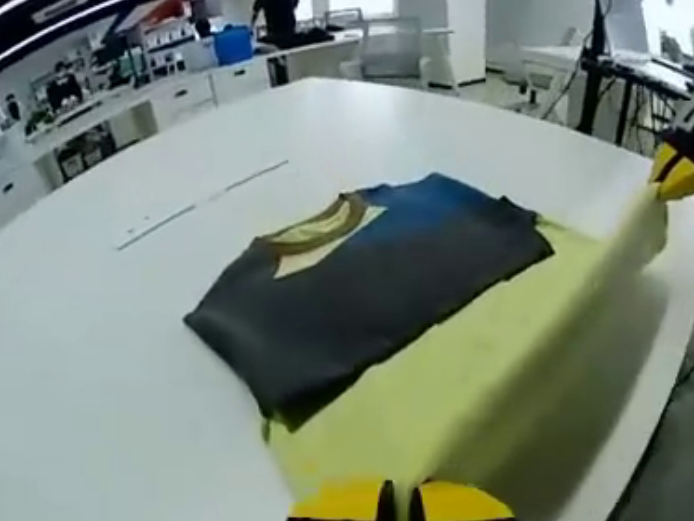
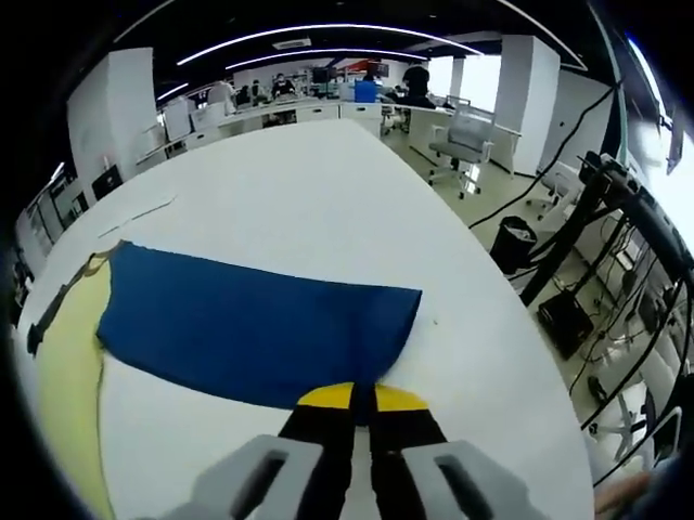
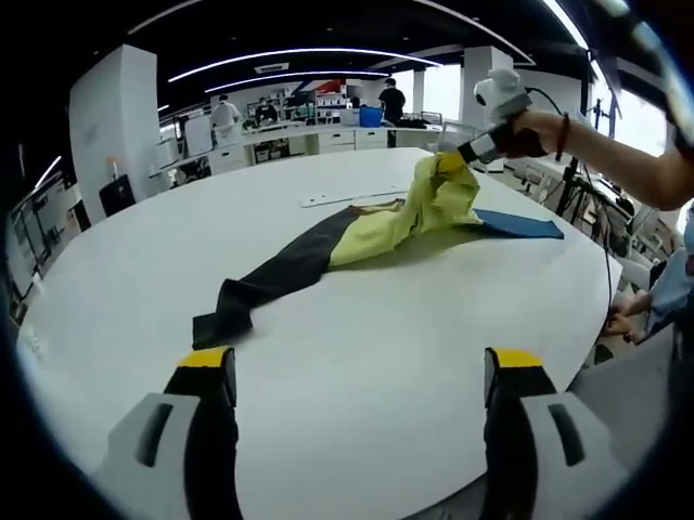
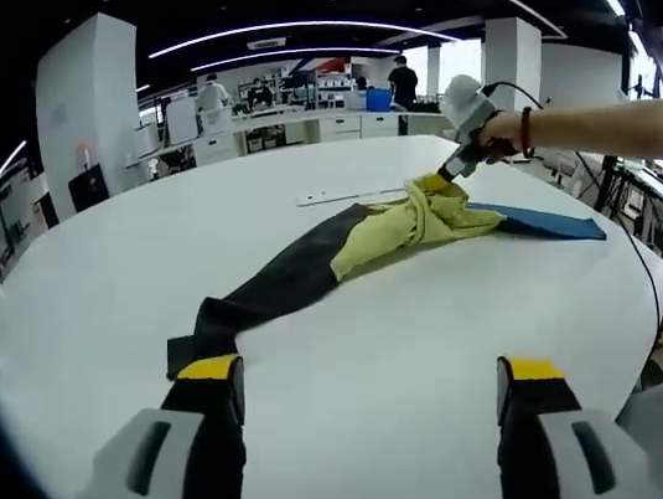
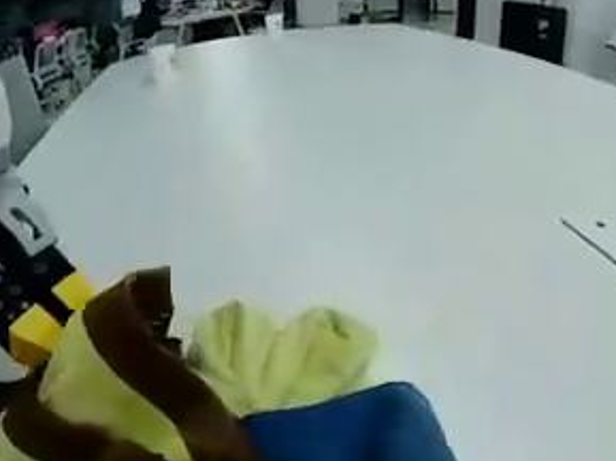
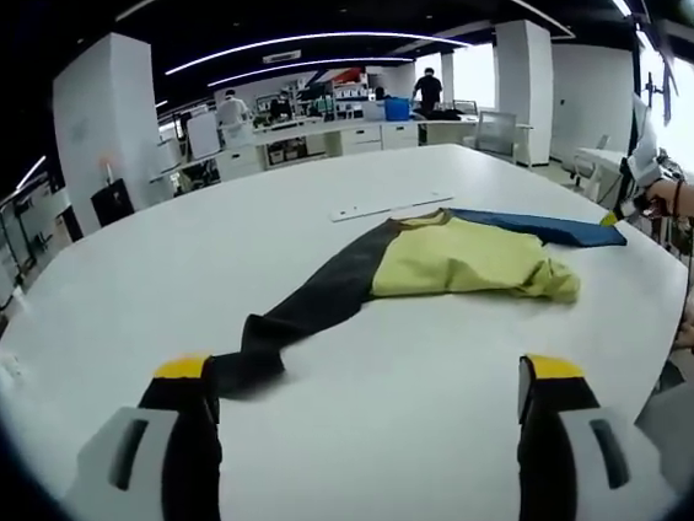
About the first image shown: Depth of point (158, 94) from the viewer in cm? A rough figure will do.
Judging by eye, point (158, 94) is 203 centimeters from the camera.
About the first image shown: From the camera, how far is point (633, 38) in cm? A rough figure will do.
Relative to the camera, point (633, 38) sits at a depth of 63 centimeters.
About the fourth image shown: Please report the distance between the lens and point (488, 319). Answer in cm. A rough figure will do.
The distance between the lens and point (488, 319) is 25 centimeters.
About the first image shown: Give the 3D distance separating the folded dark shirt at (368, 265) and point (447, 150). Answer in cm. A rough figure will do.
The 3D distance between the folded dark shirt at (368, 265) and point (447, 150) comes to 31 centimeters.
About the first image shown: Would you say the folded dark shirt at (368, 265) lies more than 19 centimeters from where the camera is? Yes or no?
yes
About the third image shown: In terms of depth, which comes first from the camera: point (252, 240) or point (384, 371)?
Looking at point (252, 240) and point (384, 371), the camera sits closer to point (384, 371).
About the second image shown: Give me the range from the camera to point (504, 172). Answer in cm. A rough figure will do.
The camera is separated from point (504, 172) by 281 centimeters.
